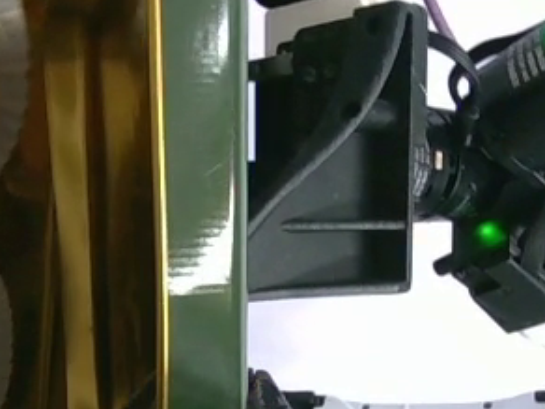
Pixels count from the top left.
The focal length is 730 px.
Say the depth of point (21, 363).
roughly 26.1 cm

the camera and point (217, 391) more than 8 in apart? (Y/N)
N

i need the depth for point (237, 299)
roughly 10.2 cm

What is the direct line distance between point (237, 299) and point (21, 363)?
roughly 18.7 cm

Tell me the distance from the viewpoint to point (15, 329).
roughly 26.0 cm

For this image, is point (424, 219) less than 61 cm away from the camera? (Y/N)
Y

